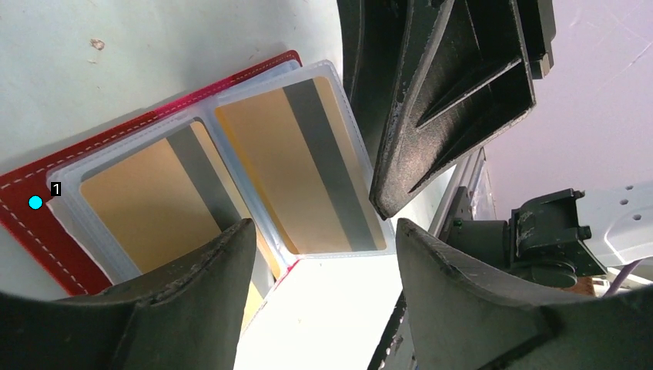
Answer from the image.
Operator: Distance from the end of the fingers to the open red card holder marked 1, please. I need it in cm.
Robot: 10.0
